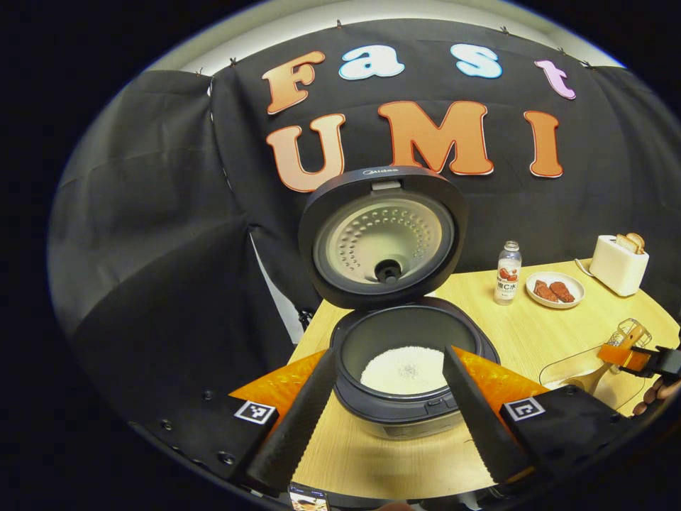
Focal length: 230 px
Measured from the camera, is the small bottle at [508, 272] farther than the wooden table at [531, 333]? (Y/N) Y.
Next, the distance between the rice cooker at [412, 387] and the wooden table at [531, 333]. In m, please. Around 0.336 m.
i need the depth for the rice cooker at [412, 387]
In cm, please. Around 30.8 cm.
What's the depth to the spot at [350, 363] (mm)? Around 319 mm.
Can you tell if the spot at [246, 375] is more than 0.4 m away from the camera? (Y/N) Y.
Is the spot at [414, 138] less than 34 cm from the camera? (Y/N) N.
